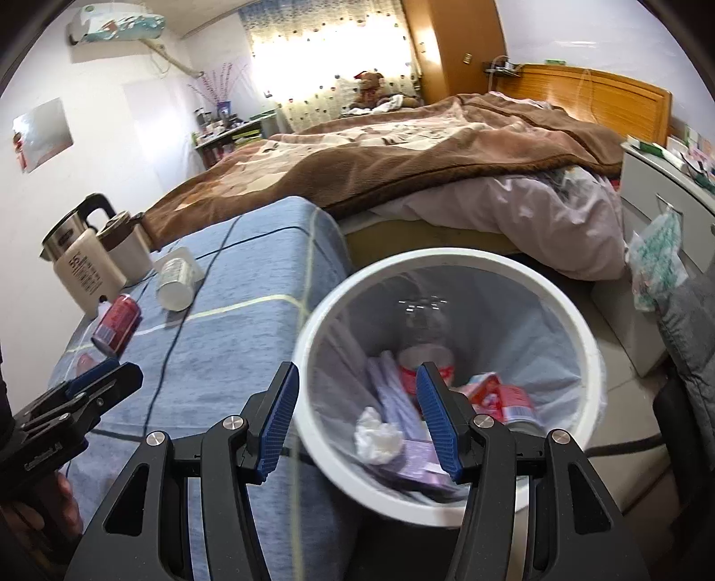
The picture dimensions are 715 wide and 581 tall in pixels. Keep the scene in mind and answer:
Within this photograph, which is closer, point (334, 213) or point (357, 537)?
point (357, 537)

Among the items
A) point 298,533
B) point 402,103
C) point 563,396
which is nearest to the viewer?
point 298,533

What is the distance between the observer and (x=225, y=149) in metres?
2.111

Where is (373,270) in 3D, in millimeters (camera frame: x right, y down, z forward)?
(18, -30, 264)

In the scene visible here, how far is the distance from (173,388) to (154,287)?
0.254 meters

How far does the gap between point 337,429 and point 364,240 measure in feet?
1.663

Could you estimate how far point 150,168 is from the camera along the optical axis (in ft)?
4.701

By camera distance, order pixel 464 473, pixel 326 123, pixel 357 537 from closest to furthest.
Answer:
pixel 464 473 < pixel 357 537 < pixel 326 123

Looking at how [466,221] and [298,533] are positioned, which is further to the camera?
[466,221]

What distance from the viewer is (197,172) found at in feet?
6.617

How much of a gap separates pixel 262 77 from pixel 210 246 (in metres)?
2.630

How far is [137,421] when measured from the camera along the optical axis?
0.624 ft

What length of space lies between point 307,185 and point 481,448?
64.1 centimetres

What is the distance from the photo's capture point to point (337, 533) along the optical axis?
0.514ft

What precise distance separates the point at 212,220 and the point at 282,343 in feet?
1.845

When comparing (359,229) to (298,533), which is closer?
(298,533)

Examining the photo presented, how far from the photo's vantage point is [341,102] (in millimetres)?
2129

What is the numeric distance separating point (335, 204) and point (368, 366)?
419 mm

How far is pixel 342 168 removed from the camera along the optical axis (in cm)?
59.3

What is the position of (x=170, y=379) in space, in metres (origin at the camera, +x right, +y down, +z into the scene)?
(-0.187, 0.079, 0.224)

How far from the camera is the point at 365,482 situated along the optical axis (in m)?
0.133

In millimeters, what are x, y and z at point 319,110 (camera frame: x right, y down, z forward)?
(-343, -1827, 2170)

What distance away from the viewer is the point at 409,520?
112 millimetres
